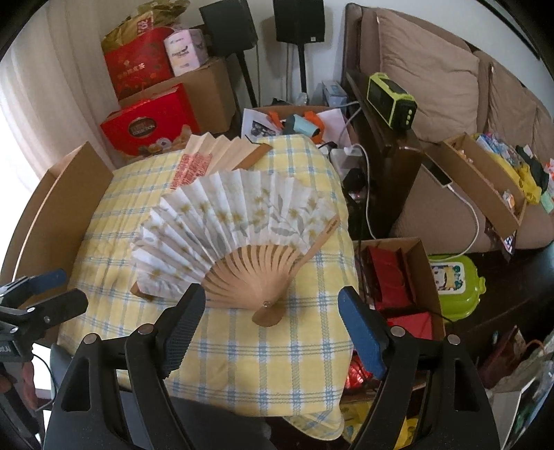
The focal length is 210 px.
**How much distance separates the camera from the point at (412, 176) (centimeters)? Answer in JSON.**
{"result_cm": 36.9}

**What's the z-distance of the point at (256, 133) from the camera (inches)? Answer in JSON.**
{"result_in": 23.8}

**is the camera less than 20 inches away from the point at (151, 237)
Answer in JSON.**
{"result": true}

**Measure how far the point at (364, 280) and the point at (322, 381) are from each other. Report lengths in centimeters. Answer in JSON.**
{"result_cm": 31.8}

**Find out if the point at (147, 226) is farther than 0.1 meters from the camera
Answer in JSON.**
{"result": true}

